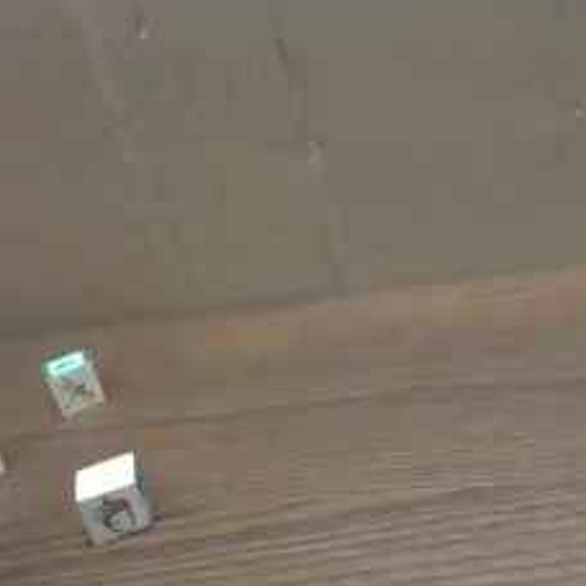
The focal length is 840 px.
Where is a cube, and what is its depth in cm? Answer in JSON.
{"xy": [111, 492], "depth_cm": 41.7}
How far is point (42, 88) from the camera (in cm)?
61.8
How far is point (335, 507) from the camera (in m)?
0.413
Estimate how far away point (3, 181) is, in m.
0.660
